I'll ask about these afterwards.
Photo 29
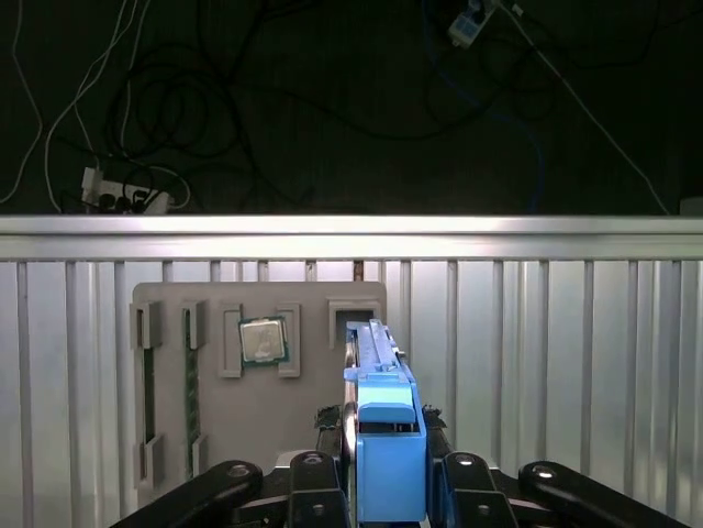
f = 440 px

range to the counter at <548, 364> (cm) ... 37.4
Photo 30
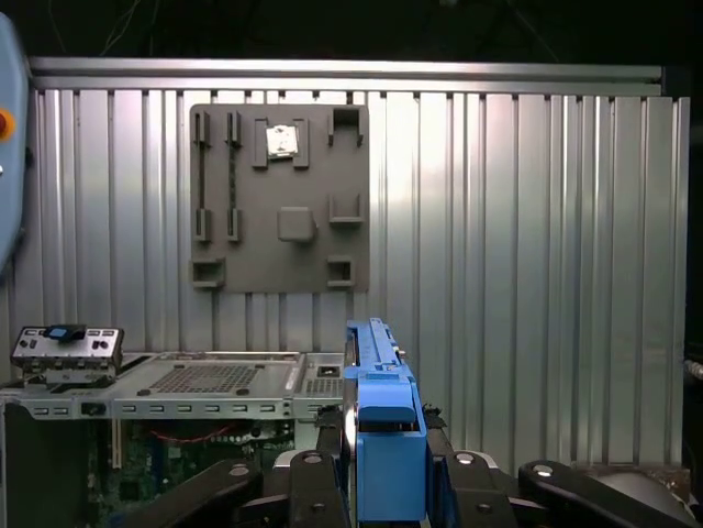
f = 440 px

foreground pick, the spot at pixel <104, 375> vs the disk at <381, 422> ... disk at <381, 422>
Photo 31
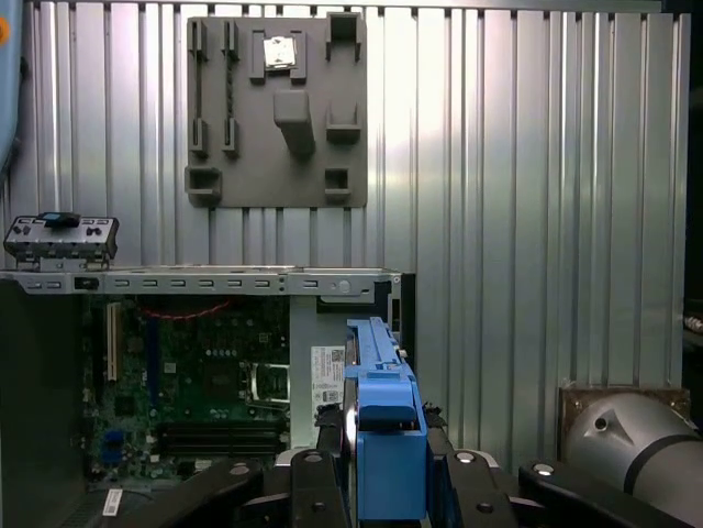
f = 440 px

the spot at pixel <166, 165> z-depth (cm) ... 50.5
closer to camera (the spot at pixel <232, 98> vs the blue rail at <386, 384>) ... blue rail at <386, 384>
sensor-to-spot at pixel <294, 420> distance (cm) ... 36.0
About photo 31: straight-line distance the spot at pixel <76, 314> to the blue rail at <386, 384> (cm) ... 47.0
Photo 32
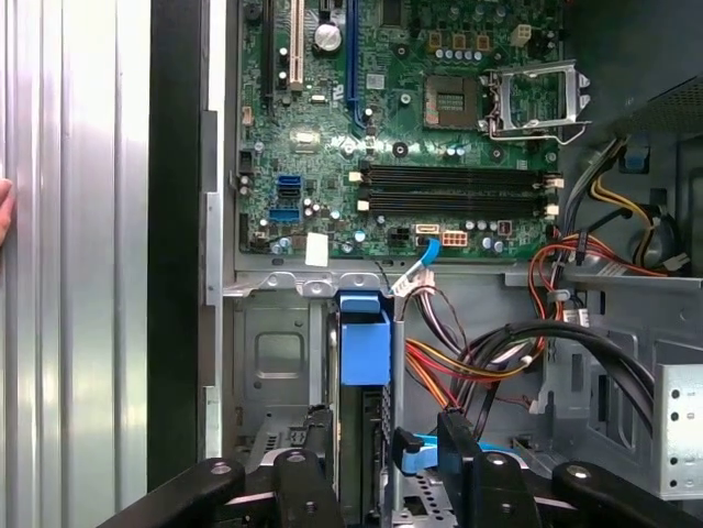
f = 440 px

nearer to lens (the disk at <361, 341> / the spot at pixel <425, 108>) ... disk at <361, 341>
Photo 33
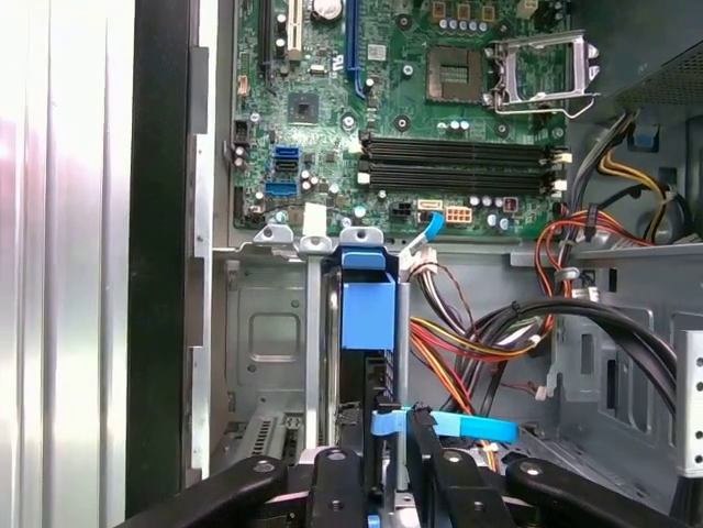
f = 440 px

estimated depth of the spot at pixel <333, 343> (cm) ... 17.6
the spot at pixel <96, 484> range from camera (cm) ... 31.2
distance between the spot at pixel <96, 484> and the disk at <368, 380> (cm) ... 26.1
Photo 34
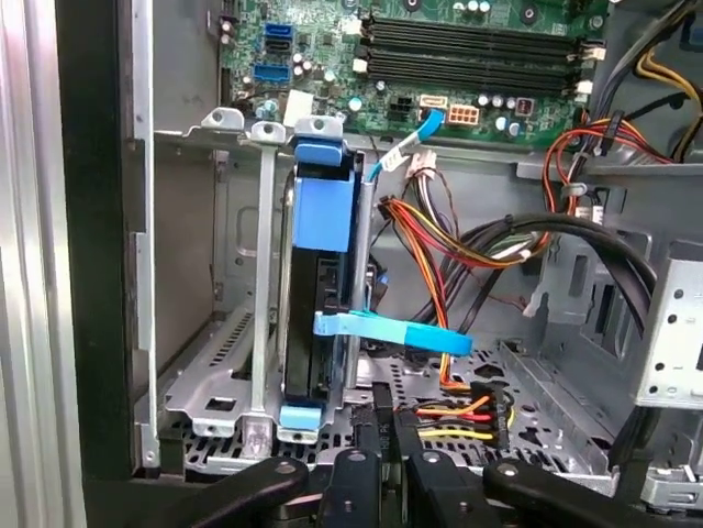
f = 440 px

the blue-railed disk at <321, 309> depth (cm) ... 17.4
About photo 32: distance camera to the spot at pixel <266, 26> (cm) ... 31.5
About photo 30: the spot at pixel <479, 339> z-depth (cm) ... 52.5
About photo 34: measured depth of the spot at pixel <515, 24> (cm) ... 27.6
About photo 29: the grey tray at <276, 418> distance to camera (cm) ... 35.9
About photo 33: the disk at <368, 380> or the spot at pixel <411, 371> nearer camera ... disk at <368, 380>
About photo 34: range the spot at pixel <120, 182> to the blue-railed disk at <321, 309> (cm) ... 8.5
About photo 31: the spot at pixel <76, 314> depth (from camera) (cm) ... 47.9
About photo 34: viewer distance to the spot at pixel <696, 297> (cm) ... 16.5
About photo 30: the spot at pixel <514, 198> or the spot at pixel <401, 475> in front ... spot at pixel <401, 475>
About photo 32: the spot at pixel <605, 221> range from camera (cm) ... 35.0
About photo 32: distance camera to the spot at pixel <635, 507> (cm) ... 8.9
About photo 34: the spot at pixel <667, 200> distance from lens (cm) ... 21.1
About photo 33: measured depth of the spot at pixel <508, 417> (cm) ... 33.5
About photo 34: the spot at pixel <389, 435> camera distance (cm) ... 14.6
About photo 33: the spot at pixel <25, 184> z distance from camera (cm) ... 31.1
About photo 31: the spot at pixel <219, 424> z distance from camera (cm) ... 49.5
